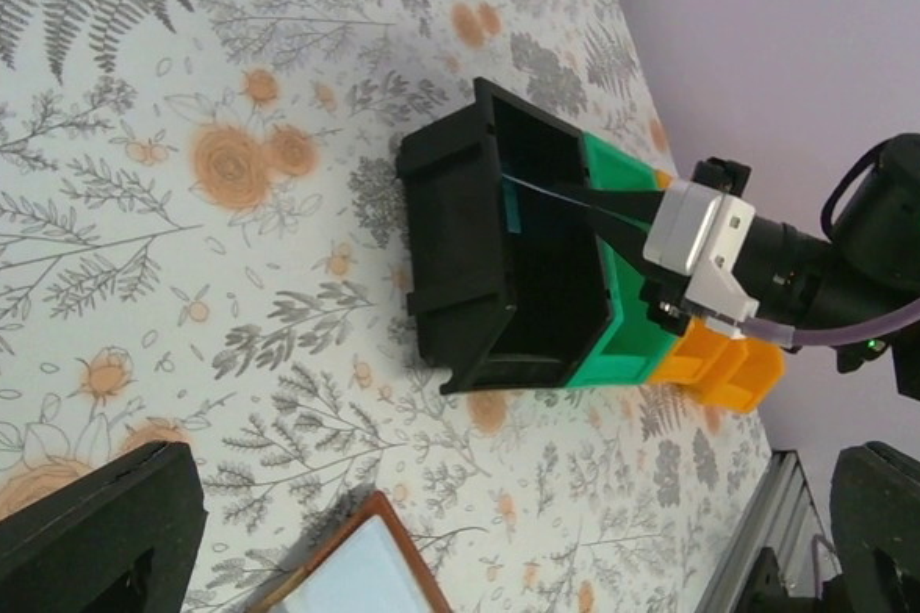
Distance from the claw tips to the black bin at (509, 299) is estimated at 264 mm.
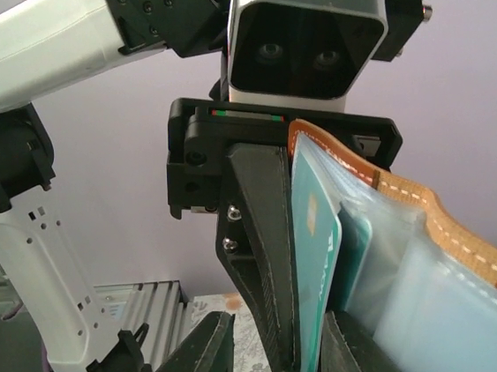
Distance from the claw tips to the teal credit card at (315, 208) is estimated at 35 mm.
